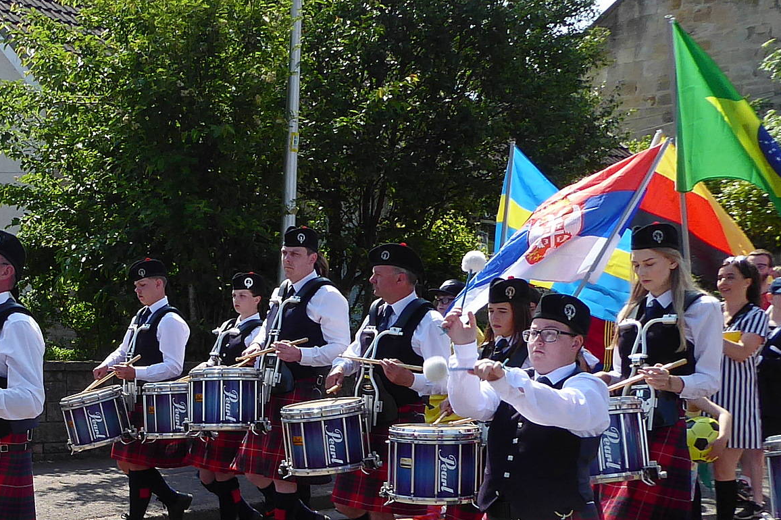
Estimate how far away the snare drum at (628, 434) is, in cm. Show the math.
Edge pixels: (624, 395), (624, 481)
Real span ≈ 35.1 cm
Apparent span = 481 − 395 = 86 px
Focal length ≈ 1170 px
Distance = focal length × real span / apparent span = 1170 × 35.1 / 86 = 477.5 cm
